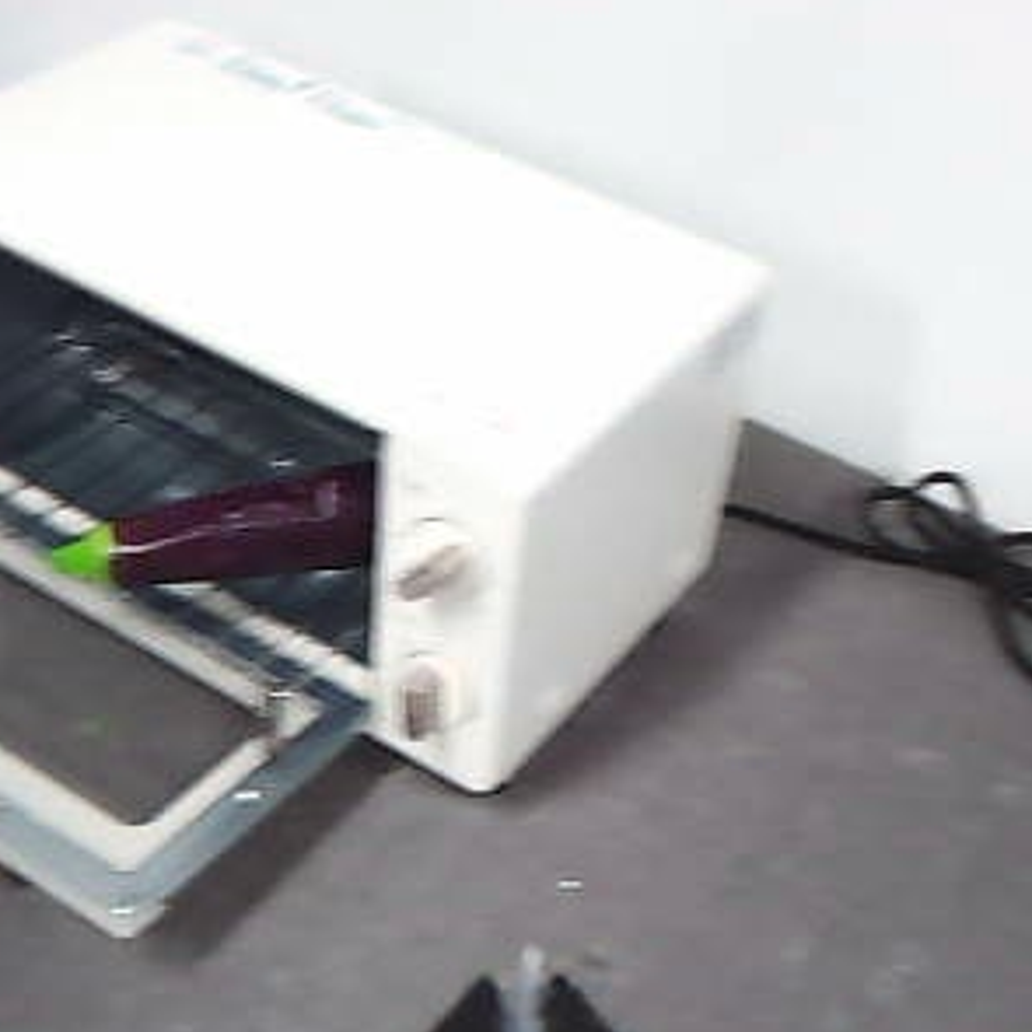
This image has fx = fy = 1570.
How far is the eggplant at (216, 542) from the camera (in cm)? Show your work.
Actual size: about 3.9 cm
Opposite edges: (207, 494), (224, 583)
Apparent size = sqrt((224 - 207)^2 + (583 - 494)^2) = 91 px
Distance from the camera = focal length * actual size / apparent size = 1570 * 3.9 / 91 = 67.3 cm
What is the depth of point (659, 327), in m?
0.666
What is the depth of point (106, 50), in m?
0.779
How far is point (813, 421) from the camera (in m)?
0.954
